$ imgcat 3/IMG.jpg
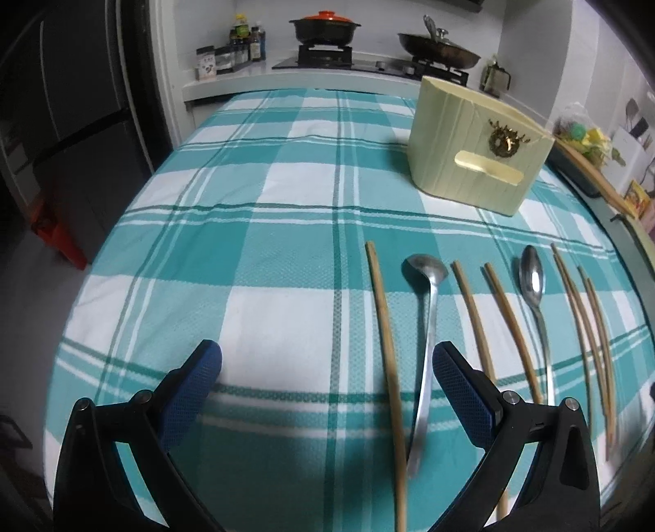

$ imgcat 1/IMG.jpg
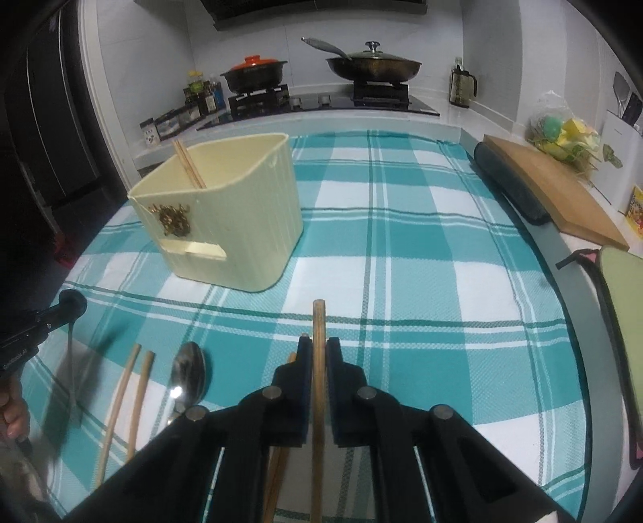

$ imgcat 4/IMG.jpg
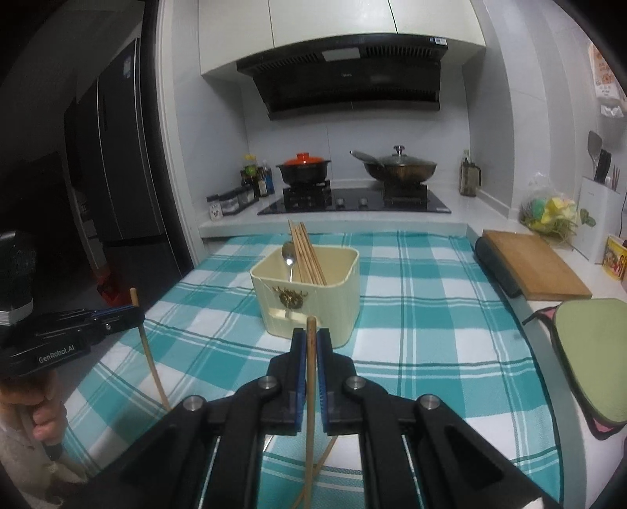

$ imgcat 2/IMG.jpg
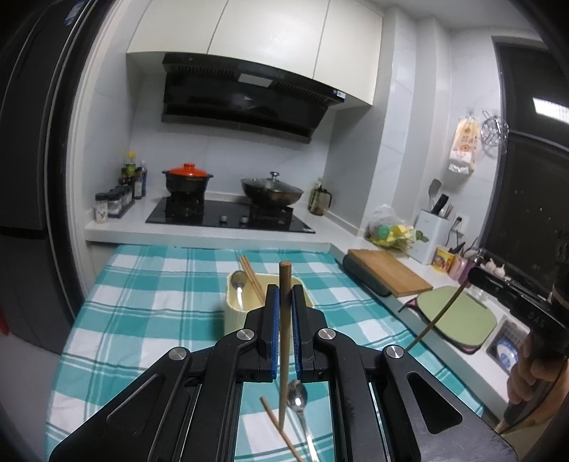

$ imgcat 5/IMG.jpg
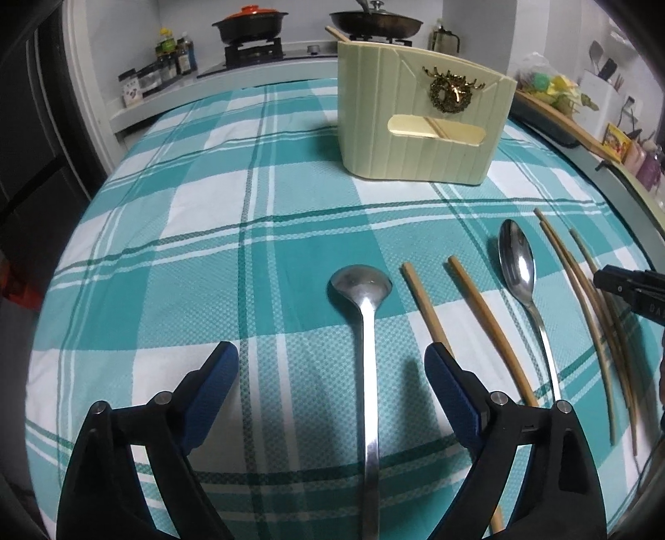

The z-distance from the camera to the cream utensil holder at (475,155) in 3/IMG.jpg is 22 cm.
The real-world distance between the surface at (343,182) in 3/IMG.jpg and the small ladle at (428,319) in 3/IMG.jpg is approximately 18 cm.
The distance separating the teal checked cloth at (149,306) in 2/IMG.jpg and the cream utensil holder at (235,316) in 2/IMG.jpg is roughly 26 cm.
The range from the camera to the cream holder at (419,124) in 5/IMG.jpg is 18 cm.
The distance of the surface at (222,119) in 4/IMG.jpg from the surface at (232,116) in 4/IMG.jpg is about 10 cm.
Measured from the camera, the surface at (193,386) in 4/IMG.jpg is 33 cm away.
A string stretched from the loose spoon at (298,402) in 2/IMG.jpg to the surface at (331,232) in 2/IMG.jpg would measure 88 cm.
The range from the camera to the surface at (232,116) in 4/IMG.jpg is 108 cm.
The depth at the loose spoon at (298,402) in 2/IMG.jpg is 30 cm.
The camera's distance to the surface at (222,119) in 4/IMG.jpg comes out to 100 cm.
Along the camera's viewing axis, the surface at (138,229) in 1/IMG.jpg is 38 cm out.
